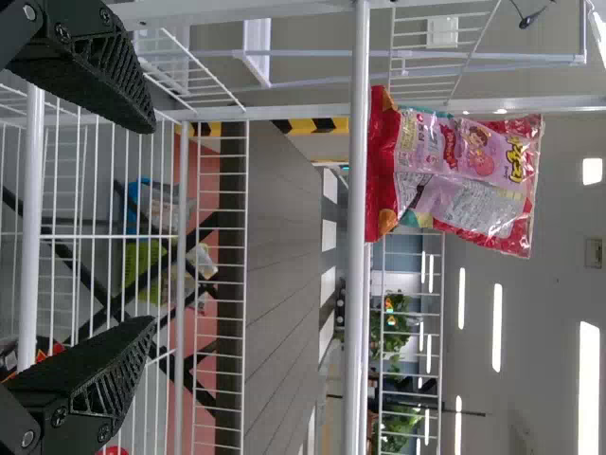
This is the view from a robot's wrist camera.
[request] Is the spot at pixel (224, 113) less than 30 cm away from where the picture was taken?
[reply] No
